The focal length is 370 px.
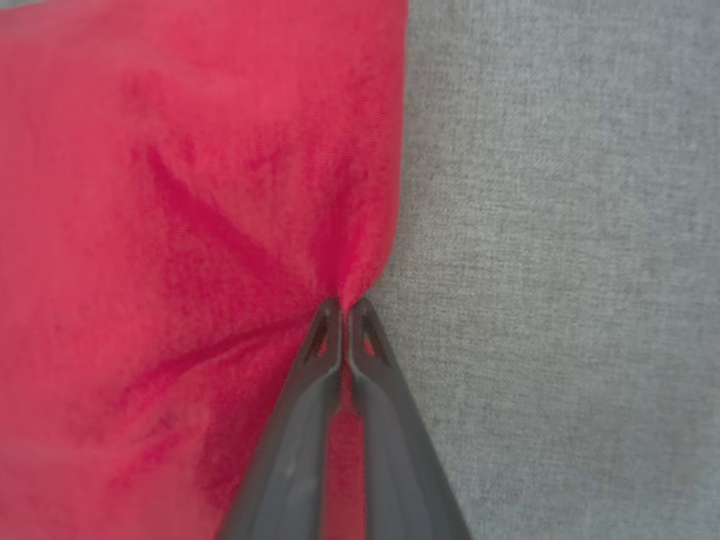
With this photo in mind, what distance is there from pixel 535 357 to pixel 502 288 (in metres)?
0.020

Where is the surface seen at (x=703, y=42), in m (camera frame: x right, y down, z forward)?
(0.085, -0.057, 0.086)

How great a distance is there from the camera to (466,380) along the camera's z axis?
0.097 metres

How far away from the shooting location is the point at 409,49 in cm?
9.3

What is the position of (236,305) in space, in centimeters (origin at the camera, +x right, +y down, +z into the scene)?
(-3.1, 0.9, 9.3)

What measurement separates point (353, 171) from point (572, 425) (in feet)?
0.284

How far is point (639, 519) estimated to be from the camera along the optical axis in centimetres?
9.7

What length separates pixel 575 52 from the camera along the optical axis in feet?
0.293

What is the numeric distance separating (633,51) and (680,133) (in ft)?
0.077

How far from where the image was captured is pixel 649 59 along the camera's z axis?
88 mm

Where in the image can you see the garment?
(103,225)

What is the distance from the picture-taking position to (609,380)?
3.66 inches

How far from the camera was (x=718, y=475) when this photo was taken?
0.306 feet

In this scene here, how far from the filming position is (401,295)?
0.096 m
